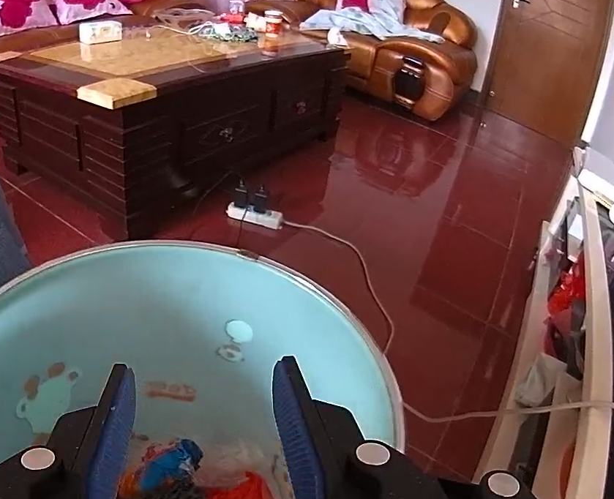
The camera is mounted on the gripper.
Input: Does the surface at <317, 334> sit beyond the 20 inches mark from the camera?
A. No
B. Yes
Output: A
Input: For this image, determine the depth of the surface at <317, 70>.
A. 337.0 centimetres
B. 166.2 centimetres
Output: B
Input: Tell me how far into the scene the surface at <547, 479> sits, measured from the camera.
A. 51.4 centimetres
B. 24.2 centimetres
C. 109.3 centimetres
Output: A
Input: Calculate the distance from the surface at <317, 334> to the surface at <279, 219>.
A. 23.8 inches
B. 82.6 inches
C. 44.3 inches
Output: C
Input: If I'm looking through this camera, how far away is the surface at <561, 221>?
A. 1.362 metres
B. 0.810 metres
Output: A
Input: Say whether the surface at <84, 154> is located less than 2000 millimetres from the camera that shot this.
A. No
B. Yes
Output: B
